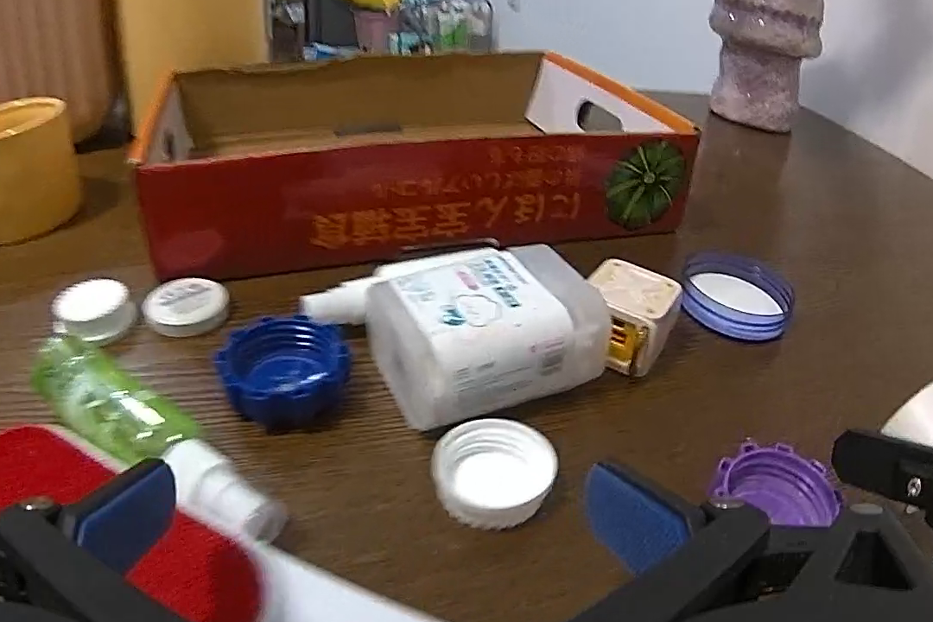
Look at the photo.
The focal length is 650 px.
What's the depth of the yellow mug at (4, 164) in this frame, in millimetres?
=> 361 mm
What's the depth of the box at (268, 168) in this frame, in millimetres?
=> 310 mm
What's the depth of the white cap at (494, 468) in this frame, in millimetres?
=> 215 mm
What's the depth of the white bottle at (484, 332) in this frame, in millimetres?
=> 235 mm
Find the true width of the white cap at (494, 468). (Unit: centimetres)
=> 4.2 cm
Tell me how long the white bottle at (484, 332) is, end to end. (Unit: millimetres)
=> 97 mm
